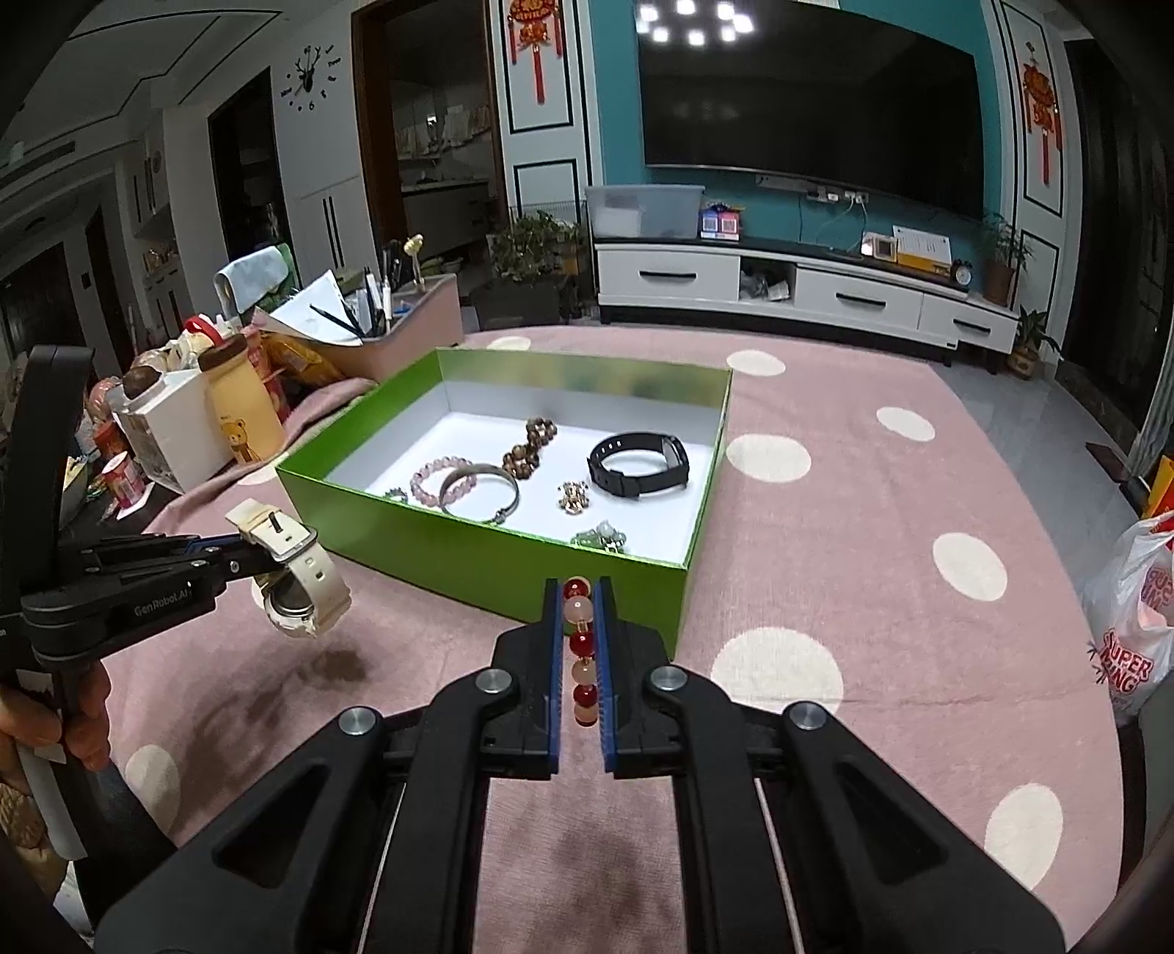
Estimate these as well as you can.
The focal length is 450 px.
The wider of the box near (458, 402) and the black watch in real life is the box.
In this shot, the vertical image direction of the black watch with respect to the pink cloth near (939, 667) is up.
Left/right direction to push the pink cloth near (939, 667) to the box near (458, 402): left.
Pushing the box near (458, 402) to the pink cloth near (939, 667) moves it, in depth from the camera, closer
